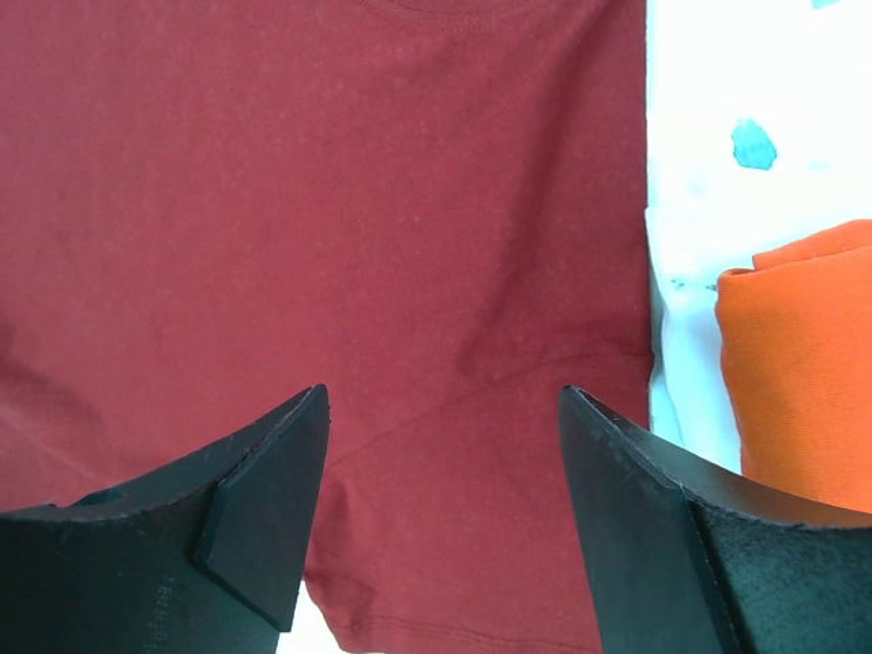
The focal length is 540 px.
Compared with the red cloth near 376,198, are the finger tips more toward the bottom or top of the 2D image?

bottom

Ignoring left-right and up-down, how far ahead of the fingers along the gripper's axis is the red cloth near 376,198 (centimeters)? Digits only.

12.0

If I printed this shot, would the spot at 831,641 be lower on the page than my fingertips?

yep

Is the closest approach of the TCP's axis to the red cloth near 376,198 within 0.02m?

nope

